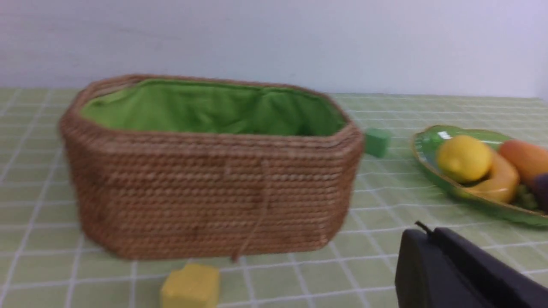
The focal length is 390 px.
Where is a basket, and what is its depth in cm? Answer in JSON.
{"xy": [189, 193], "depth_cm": 30.3}
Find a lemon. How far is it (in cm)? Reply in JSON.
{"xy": [465, 154], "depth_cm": 51.0}
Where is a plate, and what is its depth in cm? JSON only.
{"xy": [427, 140], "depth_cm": 59.9}
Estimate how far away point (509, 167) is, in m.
0.515
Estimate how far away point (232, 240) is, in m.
0.339
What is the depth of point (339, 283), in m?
0.357
